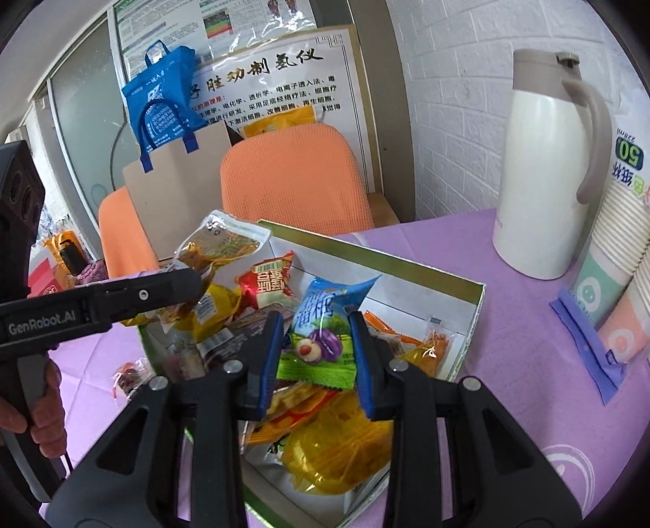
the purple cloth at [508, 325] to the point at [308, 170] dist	0.53 metres.
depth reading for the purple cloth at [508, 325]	0.19 metres.
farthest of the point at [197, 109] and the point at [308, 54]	The point at [197, 109].
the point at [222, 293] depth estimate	0.21 metres.
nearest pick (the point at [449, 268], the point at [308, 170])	The point at [449, 268].
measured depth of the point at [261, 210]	0.62 metres.
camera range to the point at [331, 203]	0.60 metres.
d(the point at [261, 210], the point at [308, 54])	0.58 metres.
